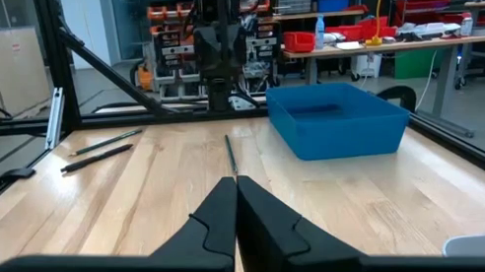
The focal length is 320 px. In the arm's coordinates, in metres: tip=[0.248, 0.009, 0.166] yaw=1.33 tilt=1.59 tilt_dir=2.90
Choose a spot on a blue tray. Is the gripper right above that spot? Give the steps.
Blue tray: at (342, 128)
Spot straight below the gripper: below the picture
Gap right in the picture ≈ 0.196 m
Gap up in the picture ≈ 0.373 m
Picture right, in the arm's axes = (cos(yaw), sin(yaw)) = (cos(1.33), sin(1.33)) = (0.238, 0.971)
Picture up, in the arm's axes = (-sin(yaw), cos(yaw)) = (-0.971, 0.238)
Move = gap right · picture right + gap up · picture up = 0.196 · (0.238, 0.971) + 0.373 · (-0.971, 0.238) = (-0.316, 0.279) m
Target = tip + move = (0.248, 0.009) + (-0.316, 0.279) = (-0.068, 0.288) m
Distance to move = √((-0.316)² + 0.279²) = 0.422 m
Lined up (within 0.02 m)? 0.422 ≥ 0.02, so no
